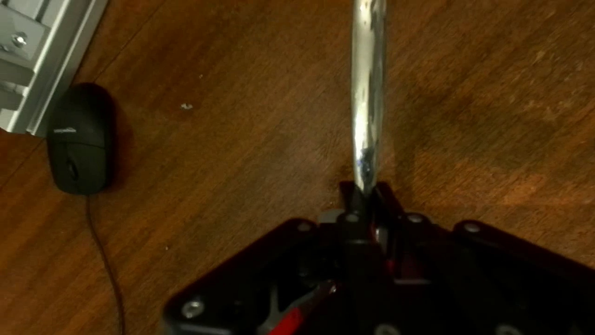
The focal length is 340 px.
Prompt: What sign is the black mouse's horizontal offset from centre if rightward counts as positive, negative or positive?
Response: negative

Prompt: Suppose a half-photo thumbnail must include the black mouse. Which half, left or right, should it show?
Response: left

